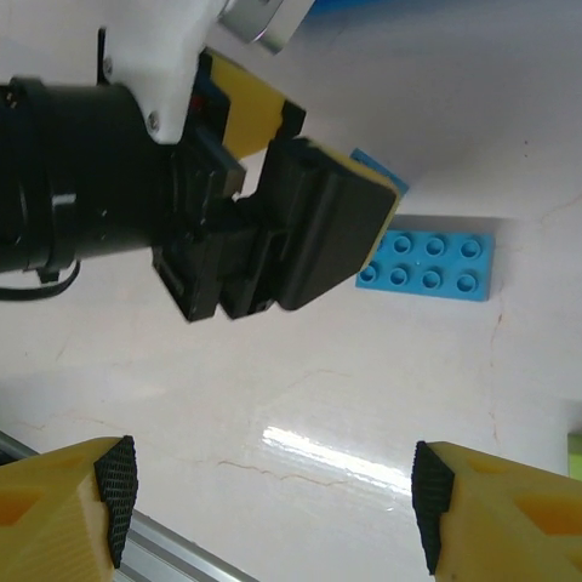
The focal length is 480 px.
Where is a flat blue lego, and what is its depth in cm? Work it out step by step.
Position in the image: (428, 263)
Opposite edges: (422, 295), (428, 232)
Size in pixels = √((428 - 422)² + (295 - 232)²) = 63 px
True size ≈ 3.1 cm
Depth = focal length · true size / size in pixels = 480 · 3.1 / 63 = 23.6 cm
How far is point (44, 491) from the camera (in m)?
0.07
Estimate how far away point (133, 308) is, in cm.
36.8
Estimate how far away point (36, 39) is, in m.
0.44
